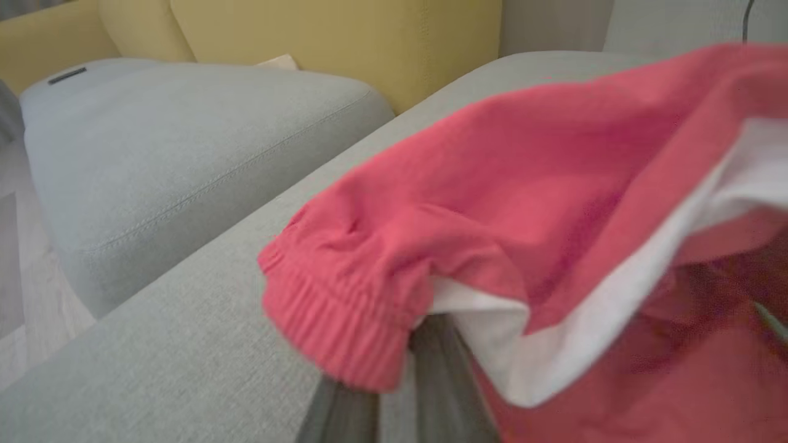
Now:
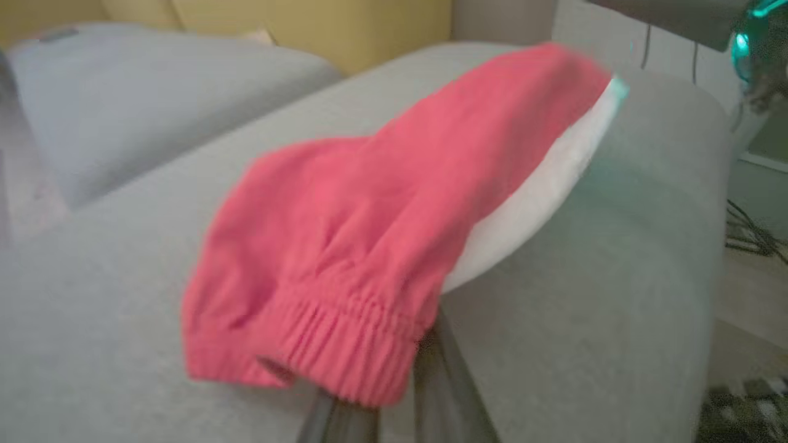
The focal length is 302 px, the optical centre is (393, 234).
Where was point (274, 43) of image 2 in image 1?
[299, 68]
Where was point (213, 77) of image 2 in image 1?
[240, 114]
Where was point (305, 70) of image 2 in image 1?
[345, 98]
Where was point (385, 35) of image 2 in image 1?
[436, 50]
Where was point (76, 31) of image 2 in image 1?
[84, 69]
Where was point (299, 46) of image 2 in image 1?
[329, 70]
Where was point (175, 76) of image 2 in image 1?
[195, 116]
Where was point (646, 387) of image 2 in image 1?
out of view
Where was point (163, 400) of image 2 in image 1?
out of view
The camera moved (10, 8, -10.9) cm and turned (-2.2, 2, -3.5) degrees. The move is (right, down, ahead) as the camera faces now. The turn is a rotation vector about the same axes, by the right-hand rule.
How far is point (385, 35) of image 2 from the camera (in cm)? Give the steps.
Match in image 1: (436, 50)
Lens distortion: small
With the camera's turn undone = (436, 50) rotated by (2.2, -2, 3.5) degrees = (438, 37)
Disparity in x = 438 - 385 = 53 px
Pixels from centre = 438 - 393 = 45 px
Depth = (focal length * move right - pixels from centre * move ahead) / disparity = (302 * 10 - 45 * (-10.9)) / 53 = (3020 - (-490.5)) / 53 = 3510.5 / 53 = 66.2 cm
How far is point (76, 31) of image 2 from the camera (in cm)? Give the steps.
Match in image 1: (84, 69)
Lens distortion: too large to triangulate
Depth: about 134.0 cm
